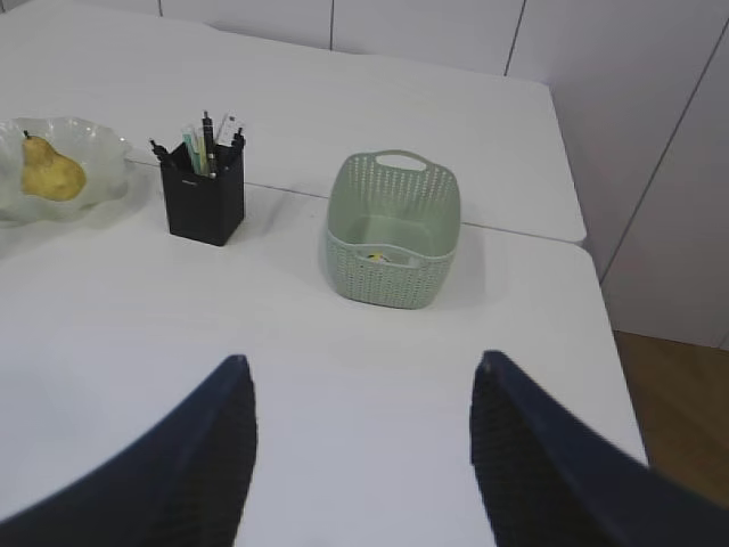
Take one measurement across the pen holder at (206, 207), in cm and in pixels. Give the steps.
True size ≈ 9.4 cm
Opposite edges: (164, 196), (242, 193)
Apparent size = √((242 - 164)² + (196 - 193)²) = 78 px
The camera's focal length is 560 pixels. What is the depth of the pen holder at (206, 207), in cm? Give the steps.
Distance from the camera = focal length · true size / apparent size = 560 · 9.4 / 78 = 67.5 cm
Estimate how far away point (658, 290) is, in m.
1.54
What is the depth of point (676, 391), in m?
1.49
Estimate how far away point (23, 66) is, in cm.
102.9
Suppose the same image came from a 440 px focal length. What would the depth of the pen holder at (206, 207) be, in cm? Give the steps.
Distance from the camera = focal length · true size / apparent size = 440 · 9.4 / 78 = 53.0 cm
